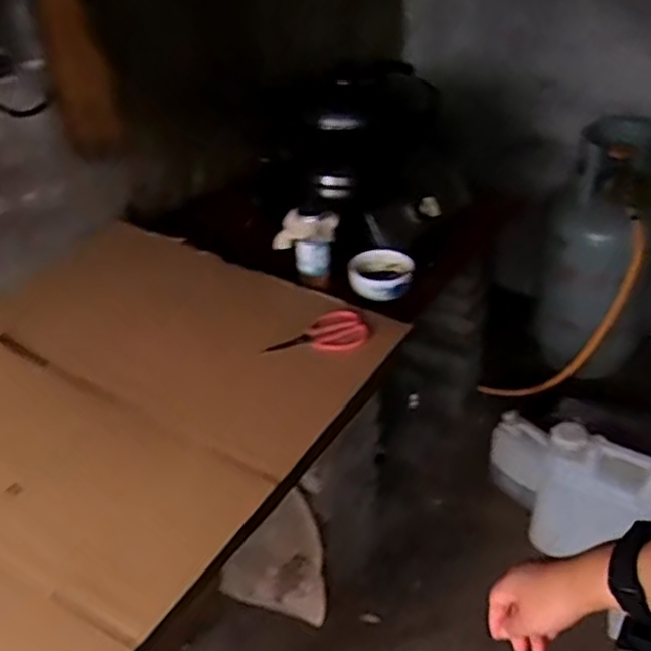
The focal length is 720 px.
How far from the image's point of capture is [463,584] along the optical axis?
1501 mm

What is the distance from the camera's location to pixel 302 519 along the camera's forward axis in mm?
1313

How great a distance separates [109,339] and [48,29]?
455 millimetres

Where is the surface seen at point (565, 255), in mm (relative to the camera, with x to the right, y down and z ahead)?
(551, -161, 1625)

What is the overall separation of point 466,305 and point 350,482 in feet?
1.630

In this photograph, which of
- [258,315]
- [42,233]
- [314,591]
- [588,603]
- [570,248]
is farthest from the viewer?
[570,248]

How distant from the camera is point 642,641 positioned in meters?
0.478

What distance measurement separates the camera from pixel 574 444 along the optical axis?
1378 mm

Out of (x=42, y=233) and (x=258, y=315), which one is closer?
(x=258, y=315)

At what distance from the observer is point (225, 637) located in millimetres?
1450

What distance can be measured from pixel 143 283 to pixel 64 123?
0.272m

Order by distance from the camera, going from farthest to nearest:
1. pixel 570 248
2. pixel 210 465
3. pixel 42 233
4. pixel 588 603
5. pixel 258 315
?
pixel 570 248 → pixel 42 233 → pixel 258 315 → pixel 210 465 → pixel 588 603

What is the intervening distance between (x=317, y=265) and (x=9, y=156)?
20.17 inches

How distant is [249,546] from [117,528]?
60.5 cm

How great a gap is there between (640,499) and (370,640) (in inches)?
23.92

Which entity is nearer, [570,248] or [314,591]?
[314,591]

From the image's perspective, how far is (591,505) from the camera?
134.5 cm

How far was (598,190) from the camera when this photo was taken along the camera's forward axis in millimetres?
1587

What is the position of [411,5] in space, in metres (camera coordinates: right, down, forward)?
(0.232, -0.861, 1.958)

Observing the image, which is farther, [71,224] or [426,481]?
[426,481]

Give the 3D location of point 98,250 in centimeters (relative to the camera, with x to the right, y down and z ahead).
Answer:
(-40.1, -13.2, 129.6)

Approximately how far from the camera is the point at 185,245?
1302mm

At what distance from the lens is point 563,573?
1.793ft
